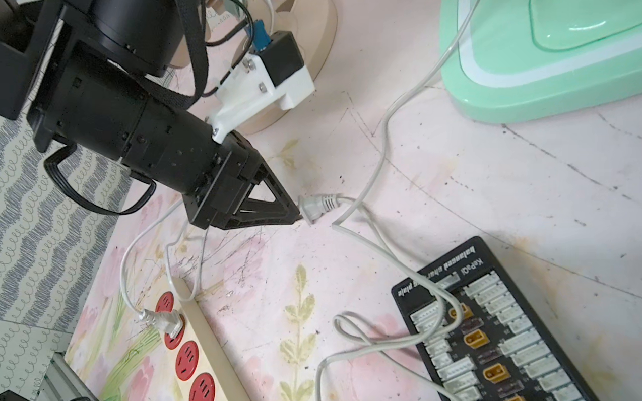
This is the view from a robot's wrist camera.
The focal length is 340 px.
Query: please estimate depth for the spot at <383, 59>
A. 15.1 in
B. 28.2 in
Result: A
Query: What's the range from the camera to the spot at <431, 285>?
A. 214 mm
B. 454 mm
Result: A
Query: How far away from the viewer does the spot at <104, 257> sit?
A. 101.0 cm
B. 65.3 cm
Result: B
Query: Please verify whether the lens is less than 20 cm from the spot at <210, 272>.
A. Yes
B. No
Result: B
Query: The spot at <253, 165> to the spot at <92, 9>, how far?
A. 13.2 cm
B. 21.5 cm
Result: A
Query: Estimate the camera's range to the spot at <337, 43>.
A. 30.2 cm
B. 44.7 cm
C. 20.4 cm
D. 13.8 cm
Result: B
